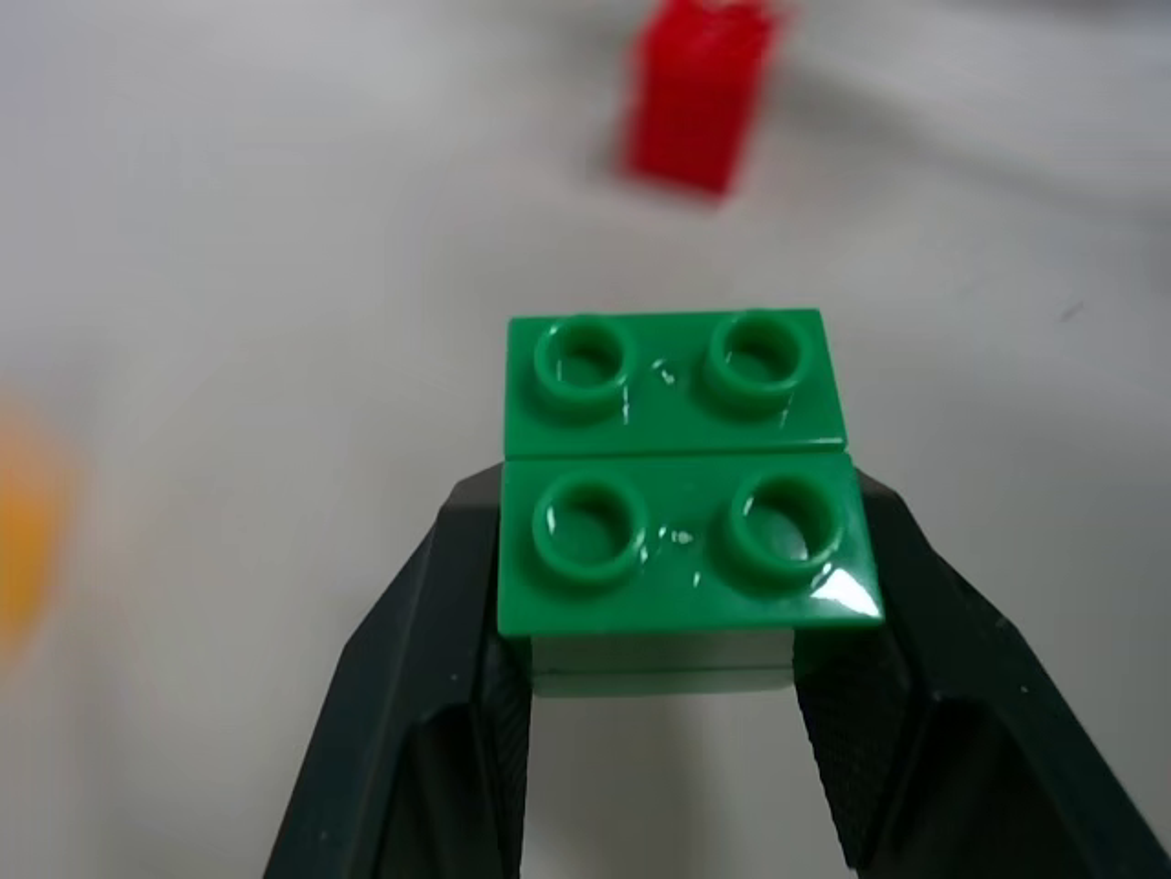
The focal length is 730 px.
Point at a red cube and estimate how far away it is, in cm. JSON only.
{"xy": [701, 59], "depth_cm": 16.1}
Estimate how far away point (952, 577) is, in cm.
6.9
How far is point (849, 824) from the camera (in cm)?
7.1
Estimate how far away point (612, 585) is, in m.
0.066
